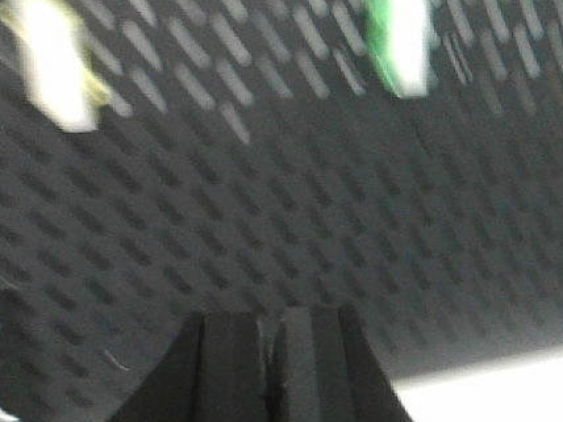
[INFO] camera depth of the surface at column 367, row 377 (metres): 0.09
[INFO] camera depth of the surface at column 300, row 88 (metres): 0.26
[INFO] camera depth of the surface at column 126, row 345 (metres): 0.28
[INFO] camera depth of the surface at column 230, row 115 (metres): 0.26
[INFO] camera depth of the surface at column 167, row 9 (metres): 0.24
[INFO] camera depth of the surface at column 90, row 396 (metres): 0.29
